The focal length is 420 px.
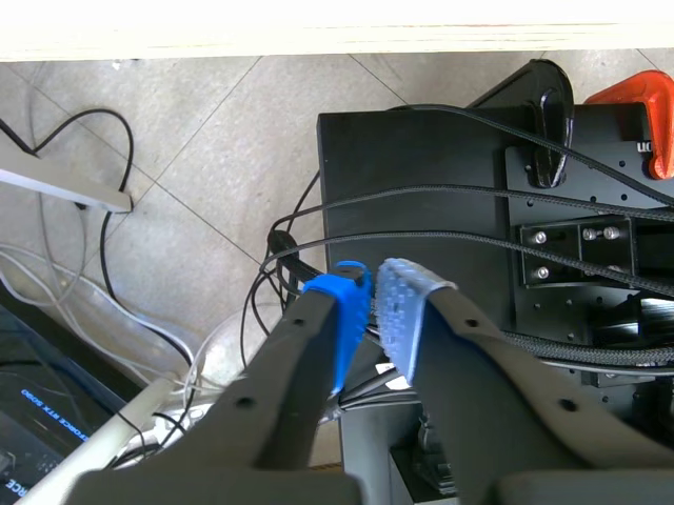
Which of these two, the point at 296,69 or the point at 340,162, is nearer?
the point at 340,162

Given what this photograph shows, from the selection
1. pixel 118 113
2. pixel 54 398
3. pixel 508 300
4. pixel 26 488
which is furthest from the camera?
pixel 118 113

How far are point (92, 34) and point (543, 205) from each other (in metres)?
0.348

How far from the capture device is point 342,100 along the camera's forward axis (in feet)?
2.698

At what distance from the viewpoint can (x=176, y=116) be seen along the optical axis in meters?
0.786

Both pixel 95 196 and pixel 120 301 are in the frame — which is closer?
pixel 95 196

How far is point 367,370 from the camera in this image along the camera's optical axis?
0.353 meters

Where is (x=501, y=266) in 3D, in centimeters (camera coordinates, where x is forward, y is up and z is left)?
(36.5, -0.5, -14.3)

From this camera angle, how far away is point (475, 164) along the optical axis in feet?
1.167

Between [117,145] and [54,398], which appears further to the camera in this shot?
[117,145]

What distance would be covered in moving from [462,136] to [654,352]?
22.1 centimetres

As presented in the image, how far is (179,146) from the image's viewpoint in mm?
788

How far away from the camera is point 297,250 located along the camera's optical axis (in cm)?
36.2

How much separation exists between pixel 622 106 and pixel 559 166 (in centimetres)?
9.6

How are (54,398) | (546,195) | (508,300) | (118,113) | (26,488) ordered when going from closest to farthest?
(546,195) → (508,300) → (26,488) → (54,398) → (118,113)

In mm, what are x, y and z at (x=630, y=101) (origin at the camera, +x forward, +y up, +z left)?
(371, 145, -263)

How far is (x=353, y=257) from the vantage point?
349 mm

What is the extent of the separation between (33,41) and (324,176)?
0.796 feet

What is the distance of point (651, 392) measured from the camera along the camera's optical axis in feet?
1.223

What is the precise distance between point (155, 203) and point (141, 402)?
14.21 inches

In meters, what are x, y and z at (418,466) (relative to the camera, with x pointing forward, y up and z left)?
(0.318, -0.159, -0.061)

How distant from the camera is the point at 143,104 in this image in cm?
77.9

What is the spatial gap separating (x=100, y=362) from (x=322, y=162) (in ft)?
2.045
